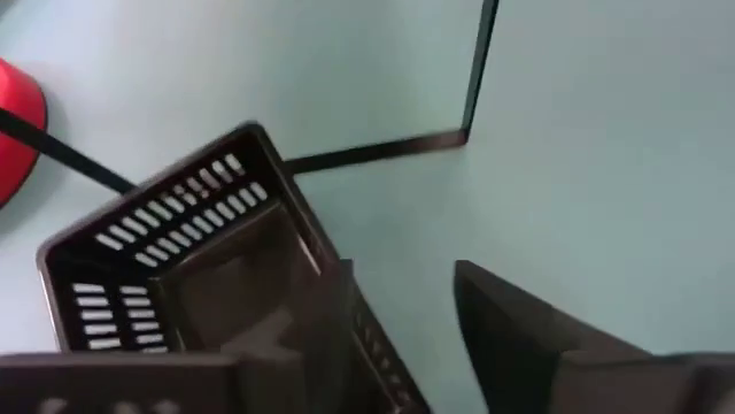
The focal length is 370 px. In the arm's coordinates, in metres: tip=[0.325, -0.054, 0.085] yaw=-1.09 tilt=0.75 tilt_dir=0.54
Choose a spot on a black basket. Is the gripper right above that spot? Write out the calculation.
Black basket: at (223, 201)
Going straight down, the gripper lands at: (402, 312)
Gap right in the image ≈ -0.085 m
Gap up in the image ≈ 0.050 m
Image right, in the arm's axes = (cos(yaw), sin(yaw)) = (cos(-1.09), sin(-1.09)) = (0.462, -0.887)
Image up, in the arm's axes = (-sin(yaw), cos(yaw)) = (0.887, 0.462)
Move = gap right * image right + gap up * image up = -0.085 * (0.462, -0.887) + 0.050 * (0.887, 0.462) = (0.005, 0.098) m
Goal = tip + move = (0.325, -0.054) + (0.005, 0.098) = (0.330, 0.044) m
Distance to move = sqrt(0.005^2 + 0.098^2) = 0.098 m
Lined up (within 0.02 m)? 0.098 >= 0.02, so no
